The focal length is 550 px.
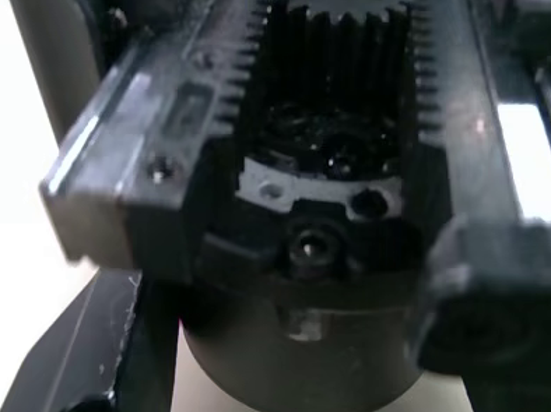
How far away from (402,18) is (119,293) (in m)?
0.05

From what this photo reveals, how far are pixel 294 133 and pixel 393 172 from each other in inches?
0.49

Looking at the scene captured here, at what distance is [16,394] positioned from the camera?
0.06m

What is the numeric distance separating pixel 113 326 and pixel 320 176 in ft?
0.10

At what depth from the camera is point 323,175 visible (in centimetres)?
6.2

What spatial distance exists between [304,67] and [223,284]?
0.03 m

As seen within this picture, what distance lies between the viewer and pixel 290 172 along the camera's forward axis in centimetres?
6.3

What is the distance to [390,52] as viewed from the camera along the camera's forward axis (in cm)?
6.3

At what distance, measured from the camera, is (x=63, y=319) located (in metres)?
0.07

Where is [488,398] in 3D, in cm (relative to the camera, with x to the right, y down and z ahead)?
(3.0, 2.7, 7.7)

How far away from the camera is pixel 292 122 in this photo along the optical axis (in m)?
0.07

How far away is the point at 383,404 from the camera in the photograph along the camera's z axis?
9.5cm

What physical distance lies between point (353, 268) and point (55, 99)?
0.123 feet

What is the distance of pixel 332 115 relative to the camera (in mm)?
67

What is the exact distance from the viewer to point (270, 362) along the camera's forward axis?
0.08 meters

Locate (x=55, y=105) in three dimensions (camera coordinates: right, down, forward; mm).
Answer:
(-25, -11, 62)

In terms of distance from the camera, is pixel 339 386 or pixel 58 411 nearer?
pixel 58 411

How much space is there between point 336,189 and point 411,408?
0.06 meters

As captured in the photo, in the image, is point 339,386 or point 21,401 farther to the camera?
point 339,386

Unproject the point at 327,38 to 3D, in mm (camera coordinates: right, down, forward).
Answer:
(6, -19, 63)

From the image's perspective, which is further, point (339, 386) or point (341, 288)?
point (339, 386)
